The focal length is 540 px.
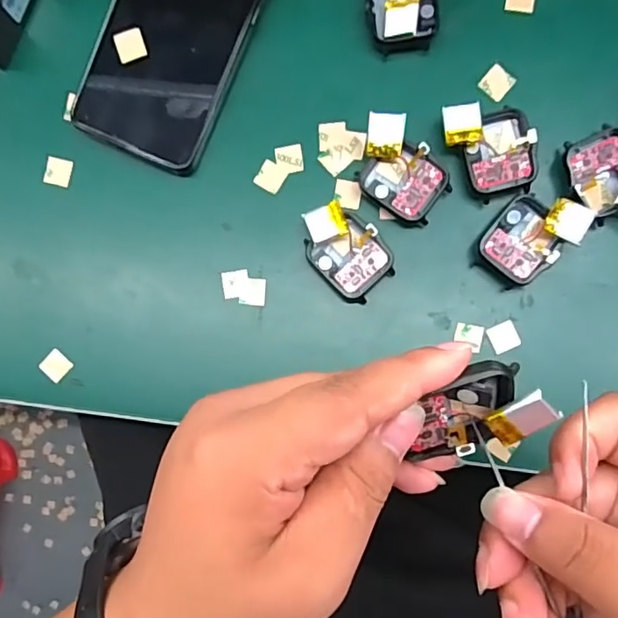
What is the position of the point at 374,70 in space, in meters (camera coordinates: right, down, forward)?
(0.036, -0.132, 0.334)

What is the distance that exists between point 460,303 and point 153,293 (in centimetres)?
18.1

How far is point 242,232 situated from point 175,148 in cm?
6.0

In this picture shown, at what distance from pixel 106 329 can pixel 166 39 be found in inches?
6.63

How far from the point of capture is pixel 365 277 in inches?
12.31

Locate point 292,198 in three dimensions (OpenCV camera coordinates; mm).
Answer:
(-10, -61, 328)

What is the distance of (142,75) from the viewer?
329 millimetres

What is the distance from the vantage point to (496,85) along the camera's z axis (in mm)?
329

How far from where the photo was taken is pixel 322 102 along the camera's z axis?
0.333 meters

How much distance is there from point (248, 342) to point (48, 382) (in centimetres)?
12.4

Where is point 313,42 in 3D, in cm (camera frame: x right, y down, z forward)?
(0.2, -14.8, 33.5)

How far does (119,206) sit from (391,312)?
174 millimetres

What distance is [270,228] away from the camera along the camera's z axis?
1.071ft

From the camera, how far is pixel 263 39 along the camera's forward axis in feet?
1.093

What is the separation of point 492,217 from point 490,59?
9.0cm

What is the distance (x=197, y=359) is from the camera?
0.320m

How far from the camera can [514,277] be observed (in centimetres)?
30.6

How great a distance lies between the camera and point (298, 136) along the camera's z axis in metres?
0.332
